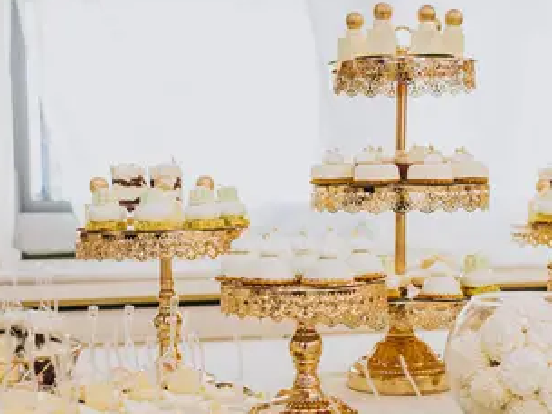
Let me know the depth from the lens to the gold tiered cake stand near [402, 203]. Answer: Looks like 2.18 meters.
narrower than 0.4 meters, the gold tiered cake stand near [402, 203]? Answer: yes
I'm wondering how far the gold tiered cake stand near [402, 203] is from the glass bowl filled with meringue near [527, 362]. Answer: 0.42 meters or so.
